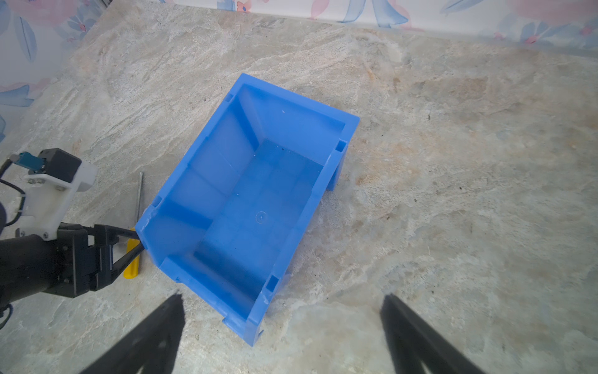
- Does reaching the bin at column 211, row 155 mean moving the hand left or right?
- Left
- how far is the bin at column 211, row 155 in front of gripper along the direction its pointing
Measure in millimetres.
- Roughly 181mm
